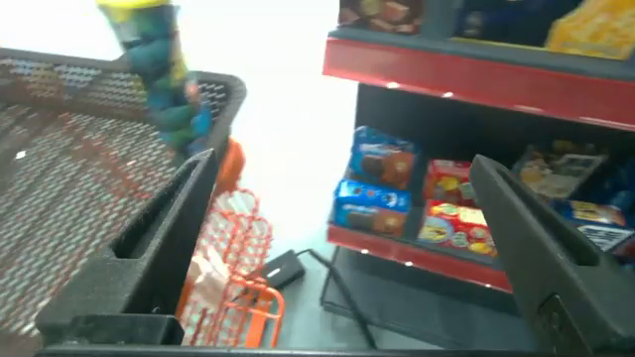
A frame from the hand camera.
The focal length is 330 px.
Operator: Judge whether the can at 159,69 lies more than 10 centimetres away from the camera.
Robot: yep
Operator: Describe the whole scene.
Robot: Two dark gripper fingers reach into view in front of a dark shelving unit with red edges, which holds colorful packages. On the left are a dark mesh basket and an orange wire basket, with a blurry, multicolored item with a yellow top above them. The background between the baskets and the shelves is bright white.
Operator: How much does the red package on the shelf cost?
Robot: The photo doesn't show a readable price, so I can't tell how much it costs.
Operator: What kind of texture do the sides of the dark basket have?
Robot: They have a mesh texture with many small holes.
Operator: Tell me the distance from the camera to point 43,188. Measure in centimetres.
Robot: 38.5 centimetres
